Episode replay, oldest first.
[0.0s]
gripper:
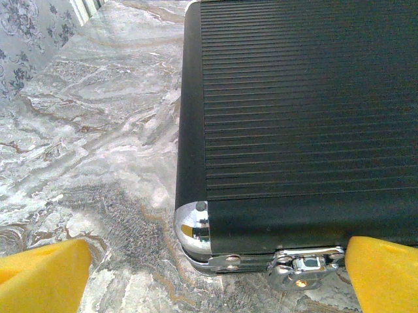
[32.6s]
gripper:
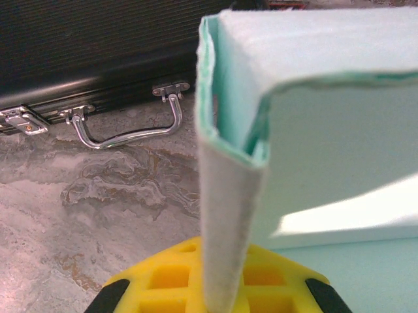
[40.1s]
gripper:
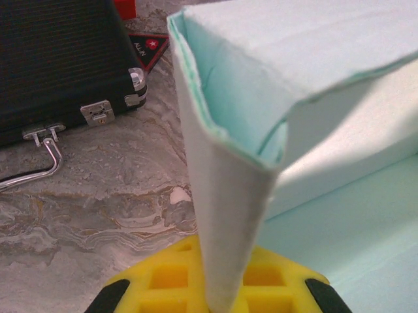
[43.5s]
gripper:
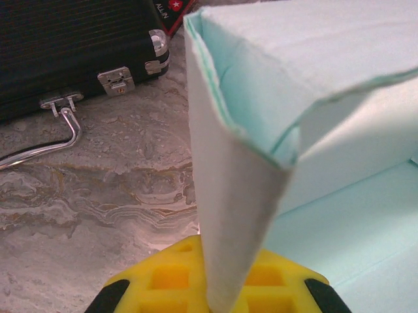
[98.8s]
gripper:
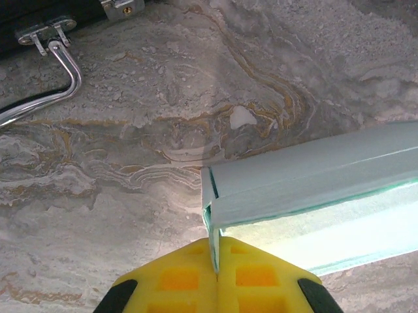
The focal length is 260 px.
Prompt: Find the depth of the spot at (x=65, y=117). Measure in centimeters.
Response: It's about 18.7 centimetres away.

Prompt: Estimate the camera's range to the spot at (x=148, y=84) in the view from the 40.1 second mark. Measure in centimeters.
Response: The depth is 30.5 centimetres.

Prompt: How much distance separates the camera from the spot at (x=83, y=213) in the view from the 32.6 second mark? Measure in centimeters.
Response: That's 24.0 centimetres.

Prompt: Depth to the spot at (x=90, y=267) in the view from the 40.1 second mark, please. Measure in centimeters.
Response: 23.8 centimetres or so.

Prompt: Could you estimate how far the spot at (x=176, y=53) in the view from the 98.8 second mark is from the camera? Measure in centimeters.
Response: Roughly 19.7 centimetres.

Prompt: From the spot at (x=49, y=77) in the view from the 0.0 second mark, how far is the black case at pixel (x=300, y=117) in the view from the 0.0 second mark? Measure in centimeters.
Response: Around 27.5 centimetres.

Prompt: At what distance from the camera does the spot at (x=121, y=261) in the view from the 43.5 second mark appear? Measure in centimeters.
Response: Estimated at 23.2 centimetres.

